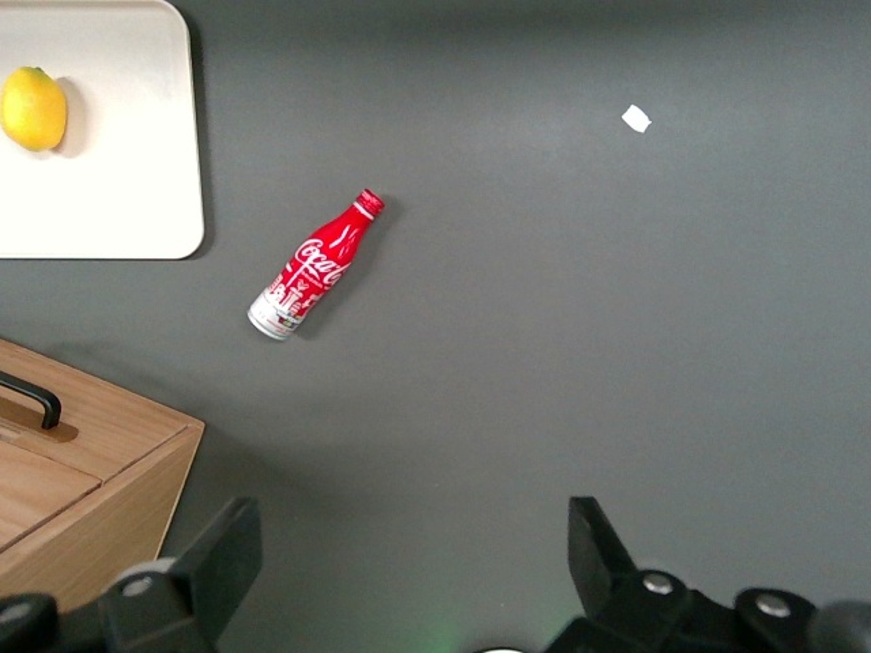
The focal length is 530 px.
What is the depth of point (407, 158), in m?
0.567
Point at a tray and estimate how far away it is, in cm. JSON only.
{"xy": [116, 193], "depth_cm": 58.0}
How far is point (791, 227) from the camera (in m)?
0.571
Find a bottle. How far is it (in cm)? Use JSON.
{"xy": [321, 259], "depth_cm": 53.8}
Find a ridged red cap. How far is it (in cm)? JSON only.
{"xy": [370, 200], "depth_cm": 54.0}
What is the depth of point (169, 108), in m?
0.563
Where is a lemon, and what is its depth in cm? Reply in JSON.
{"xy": [31, 98], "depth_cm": 52.0}
